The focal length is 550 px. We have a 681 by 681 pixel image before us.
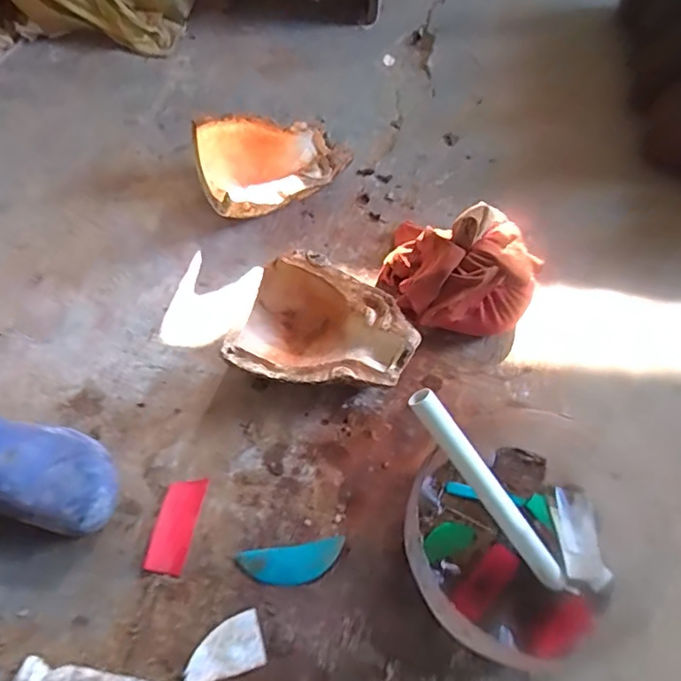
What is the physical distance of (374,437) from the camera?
69.7cm

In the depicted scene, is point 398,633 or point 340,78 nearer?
point 398,633

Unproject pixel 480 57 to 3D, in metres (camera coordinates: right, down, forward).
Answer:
(0.290, -0.587, 1.136)

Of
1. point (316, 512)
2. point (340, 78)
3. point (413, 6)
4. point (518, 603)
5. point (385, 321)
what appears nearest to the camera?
point (518, 603)

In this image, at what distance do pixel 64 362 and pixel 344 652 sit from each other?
20.21 inches

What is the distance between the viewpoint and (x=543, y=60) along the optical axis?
1.07 meters

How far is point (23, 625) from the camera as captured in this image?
588 millimetres

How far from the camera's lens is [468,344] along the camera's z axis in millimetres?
756

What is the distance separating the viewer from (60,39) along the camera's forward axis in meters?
1.12

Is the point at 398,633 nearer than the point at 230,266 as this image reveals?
Yes

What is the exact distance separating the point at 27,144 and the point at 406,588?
97.4 cm

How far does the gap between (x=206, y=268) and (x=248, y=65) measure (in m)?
0.50

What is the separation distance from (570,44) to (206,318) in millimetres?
859

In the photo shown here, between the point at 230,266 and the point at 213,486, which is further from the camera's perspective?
the point at 230,266

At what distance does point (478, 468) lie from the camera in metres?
0.54

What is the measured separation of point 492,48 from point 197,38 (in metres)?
0.61

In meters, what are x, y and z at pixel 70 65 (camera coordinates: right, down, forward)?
(-0.545, -0.556, 1.127)

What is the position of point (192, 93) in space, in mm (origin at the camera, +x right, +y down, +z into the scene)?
(-277, -464, 1042)

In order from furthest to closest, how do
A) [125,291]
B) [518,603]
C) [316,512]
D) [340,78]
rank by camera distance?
[340,78] > [125,291] > [316,512] > [518,603]

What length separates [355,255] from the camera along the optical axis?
85.6cm

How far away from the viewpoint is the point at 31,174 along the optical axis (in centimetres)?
95.7

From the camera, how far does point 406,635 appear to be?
58.3 cm

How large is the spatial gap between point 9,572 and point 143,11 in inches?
40.33
